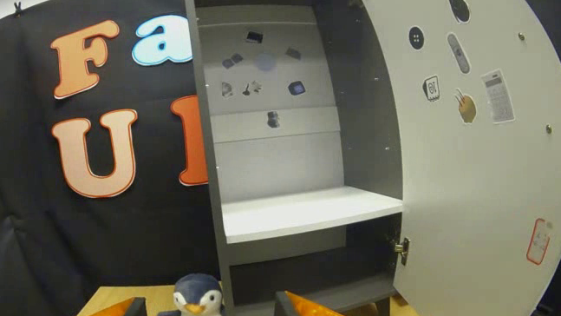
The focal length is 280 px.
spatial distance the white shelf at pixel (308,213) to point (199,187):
46.2 centimeters
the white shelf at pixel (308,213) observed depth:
50.7 centimeters
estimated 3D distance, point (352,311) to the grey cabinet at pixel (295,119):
60.2 centimeters
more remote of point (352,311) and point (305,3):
point (305,3)
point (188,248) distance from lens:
85.0 centimeters
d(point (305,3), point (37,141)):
106.0 centimeters
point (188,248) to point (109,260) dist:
29.8 centimeters
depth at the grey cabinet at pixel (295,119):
74.1 centimeters
